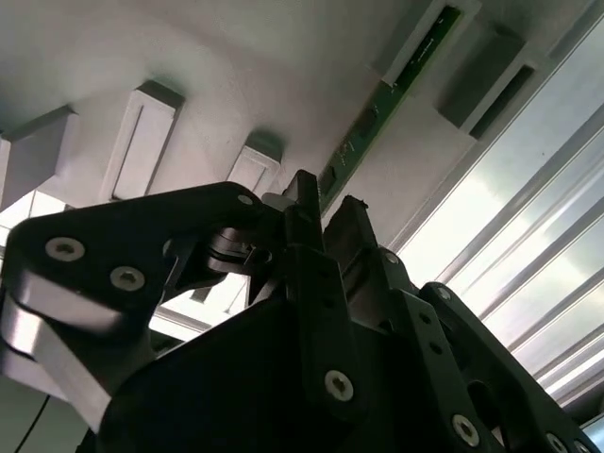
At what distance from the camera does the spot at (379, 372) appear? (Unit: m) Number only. 0.081
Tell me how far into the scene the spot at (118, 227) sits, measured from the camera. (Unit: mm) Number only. 81
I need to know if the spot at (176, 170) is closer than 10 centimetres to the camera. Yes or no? no
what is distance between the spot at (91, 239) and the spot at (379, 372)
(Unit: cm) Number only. 6.7
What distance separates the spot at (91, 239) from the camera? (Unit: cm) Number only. 7.5
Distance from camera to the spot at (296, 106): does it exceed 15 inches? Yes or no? no
